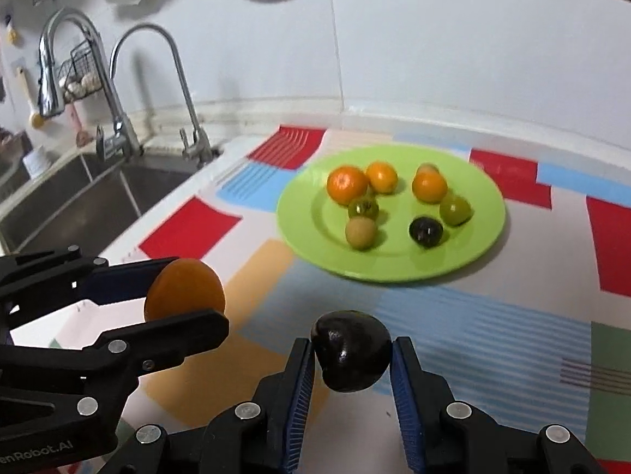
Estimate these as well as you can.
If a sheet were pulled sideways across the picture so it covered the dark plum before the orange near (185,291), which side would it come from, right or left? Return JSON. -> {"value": "right"}
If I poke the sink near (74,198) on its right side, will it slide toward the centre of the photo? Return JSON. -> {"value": "no"}
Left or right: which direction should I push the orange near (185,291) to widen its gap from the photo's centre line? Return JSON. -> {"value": "left"}
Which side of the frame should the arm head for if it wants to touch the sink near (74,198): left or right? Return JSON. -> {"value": "left"}
